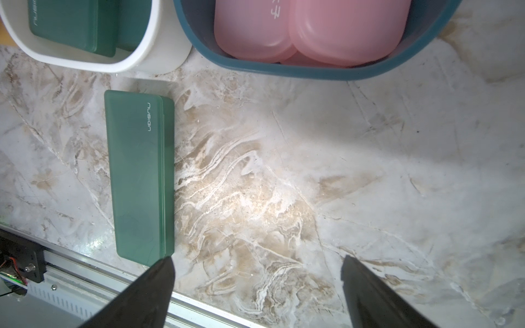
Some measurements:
TCP delta to the pink case at pixel (252, 35):
Left 6 mm, up 106 mm, forward 100 mm
